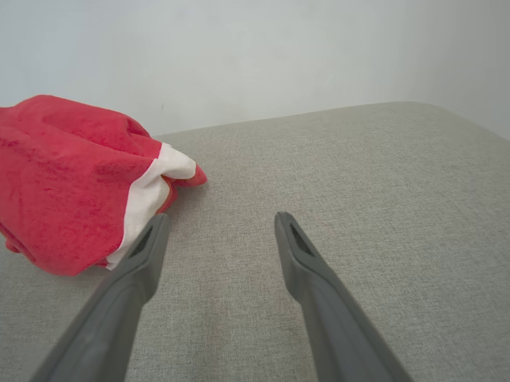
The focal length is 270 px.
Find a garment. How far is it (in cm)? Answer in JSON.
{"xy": [75, 176], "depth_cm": 17.5}
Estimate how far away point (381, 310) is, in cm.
16.4
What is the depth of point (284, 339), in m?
0.160
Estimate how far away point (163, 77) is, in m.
0.569
